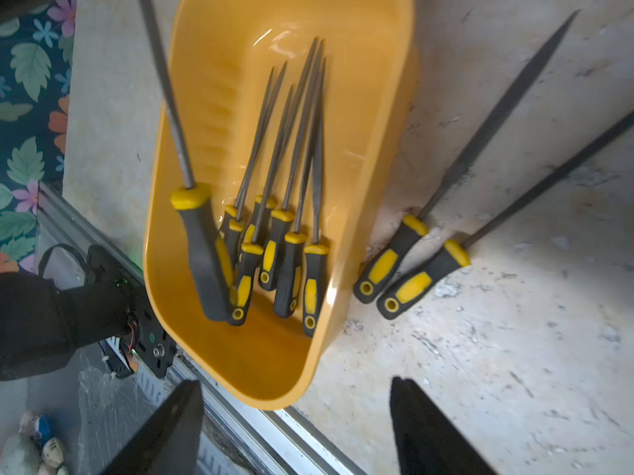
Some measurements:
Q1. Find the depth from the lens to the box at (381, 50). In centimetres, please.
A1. The box at (381, 50) sits about 19.2 centimetres away.

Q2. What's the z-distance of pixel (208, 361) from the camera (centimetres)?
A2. Close to 20.4 centimetres.

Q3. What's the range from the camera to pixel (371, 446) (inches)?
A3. Looks like 8.9 inches.

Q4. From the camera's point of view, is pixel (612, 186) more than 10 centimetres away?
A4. yes

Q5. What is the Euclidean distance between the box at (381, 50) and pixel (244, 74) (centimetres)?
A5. roughly 10.6 centimetres

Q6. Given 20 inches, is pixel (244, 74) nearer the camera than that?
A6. yes

